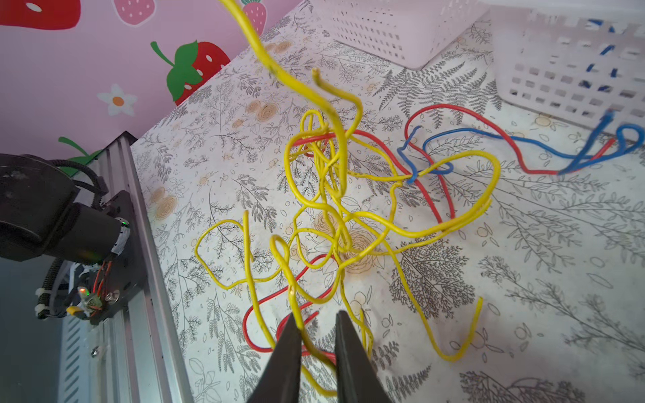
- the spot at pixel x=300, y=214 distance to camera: 243 millimetres
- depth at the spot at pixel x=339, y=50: 375 millimetres
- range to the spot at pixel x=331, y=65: 361 millimetres
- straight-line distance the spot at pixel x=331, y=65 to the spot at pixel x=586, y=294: 366 millimetres
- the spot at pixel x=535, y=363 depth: 134 millimetres
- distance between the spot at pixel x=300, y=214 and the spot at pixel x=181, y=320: 158 millimetres
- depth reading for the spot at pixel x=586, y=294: 141 millimetres
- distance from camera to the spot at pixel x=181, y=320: 230 millimetres
